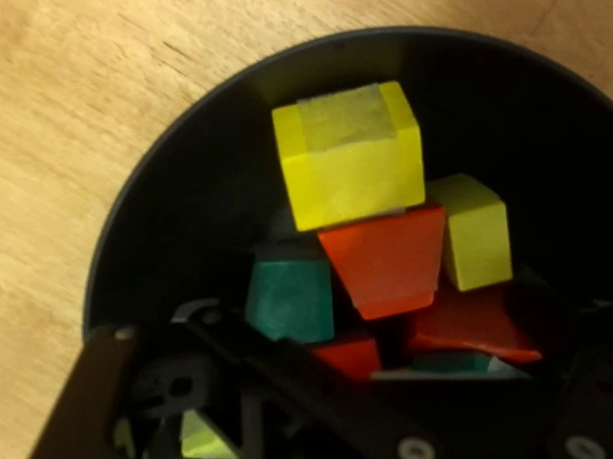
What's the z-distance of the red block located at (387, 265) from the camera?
0.147 metres.
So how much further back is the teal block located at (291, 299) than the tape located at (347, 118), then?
Something like 0.029 metres.
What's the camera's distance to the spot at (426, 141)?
Approximately 0.166 metres.
